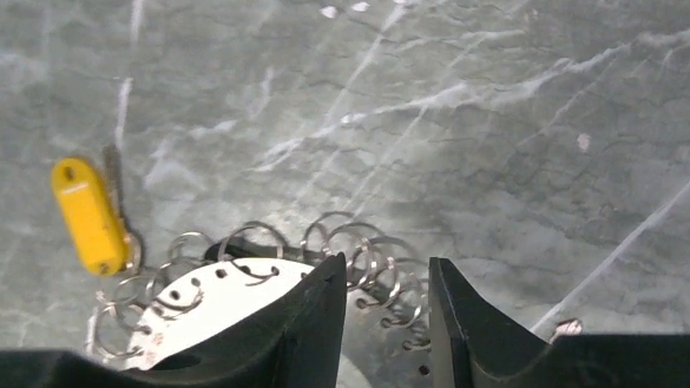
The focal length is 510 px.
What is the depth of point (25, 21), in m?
0.190
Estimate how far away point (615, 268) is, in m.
0.172
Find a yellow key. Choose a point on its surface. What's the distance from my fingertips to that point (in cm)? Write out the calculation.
Where the fingertips would meet: at (388, 267), depth ≈ 14.9 cm
Yellow key: at (94, 223), depth ≈ 20.0 cm
Ahead = object depth - fingertip depth = 20.0 - 14.9 = 5.1 cm
Right of the fingertips ≈ -11.7 cm
Down from the fingertips ≈ -1.1 cm
Distance = sqrt(ahead^2 + right^2 + down^2) = sqrt(5.1^2 + (-11.7)^2 + (-1.1)^2) = 12.8 cm
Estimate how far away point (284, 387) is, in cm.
7.6
